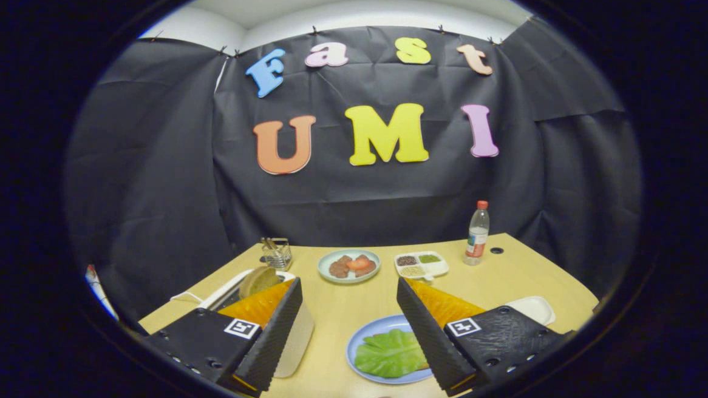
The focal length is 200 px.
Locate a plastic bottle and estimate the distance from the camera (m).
(477, 233), 0.507m

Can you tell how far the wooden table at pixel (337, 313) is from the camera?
0.386m

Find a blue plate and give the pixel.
(358, 340)

